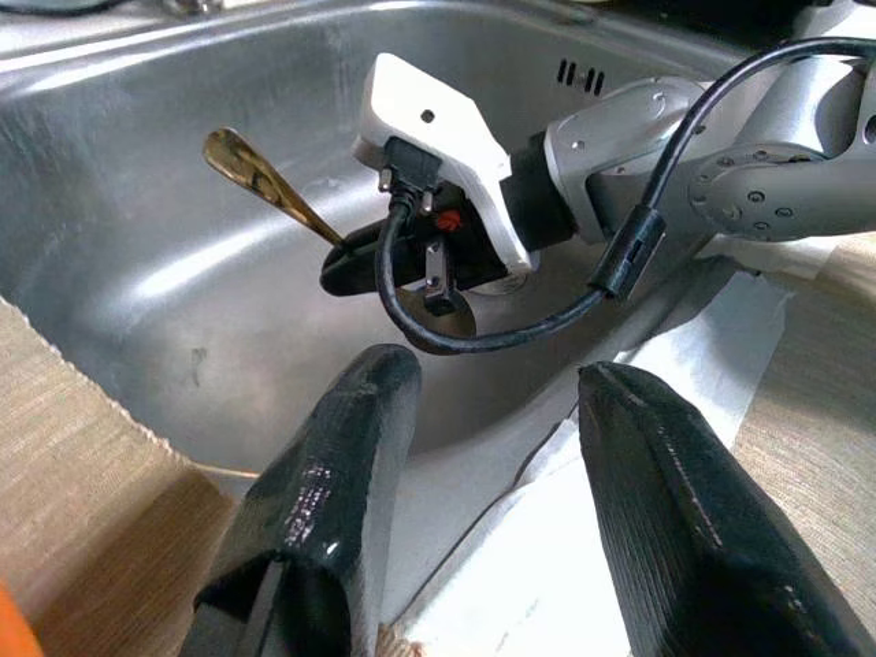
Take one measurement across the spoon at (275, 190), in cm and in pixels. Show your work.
True size ≈ 8.2 cm
Edges: (208, 137), (341, 243)
Size in pixels = √((341 − 208)² + (243 − 137)²) = 170 px
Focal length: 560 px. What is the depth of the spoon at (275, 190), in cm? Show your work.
Depth = focal length × true size ÷ size in pixels = 560 × 8.2 ÷ 170 = 27.0 cm
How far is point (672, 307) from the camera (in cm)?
21.6
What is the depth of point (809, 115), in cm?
18.9
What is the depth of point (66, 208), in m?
0.35
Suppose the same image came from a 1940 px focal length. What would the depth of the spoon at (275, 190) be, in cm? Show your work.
Depth = focal length × true size ÷ size in pixels = 1940 × 8.2 ÷ 170 = 93.6 cm
